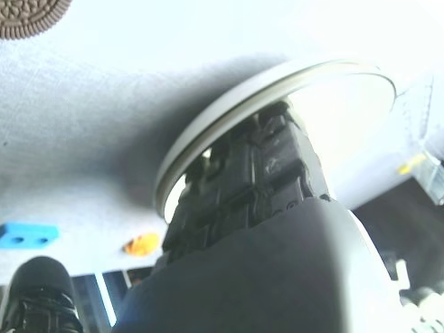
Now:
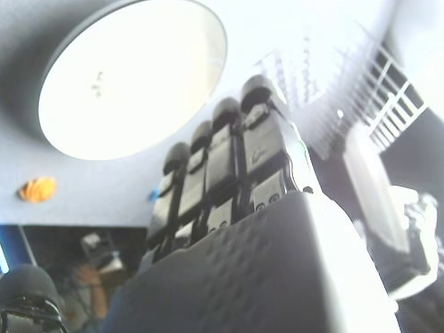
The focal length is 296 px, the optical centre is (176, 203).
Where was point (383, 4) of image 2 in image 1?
out of view
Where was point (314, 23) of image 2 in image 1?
out of view
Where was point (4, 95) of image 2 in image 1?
[119, 178]
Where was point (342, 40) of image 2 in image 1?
out of view
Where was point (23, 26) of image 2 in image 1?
[143, 116]
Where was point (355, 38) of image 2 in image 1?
out of view
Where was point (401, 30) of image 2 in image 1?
out of view
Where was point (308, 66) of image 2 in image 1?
out of view
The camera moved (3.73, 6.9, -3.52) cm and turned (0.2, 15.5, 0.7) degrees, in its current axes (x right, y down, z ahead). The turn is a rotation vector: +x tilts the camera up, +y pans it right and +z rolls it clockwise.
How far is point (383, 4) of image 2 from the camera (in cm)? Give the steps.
In image 1: out of view, so can't triangulate
Depth ≈ 43.8 cm
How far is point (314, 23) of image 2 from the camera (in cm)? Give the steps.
In image 1: out of view, so can't triangulate
Depth ≈ 38.4 cm
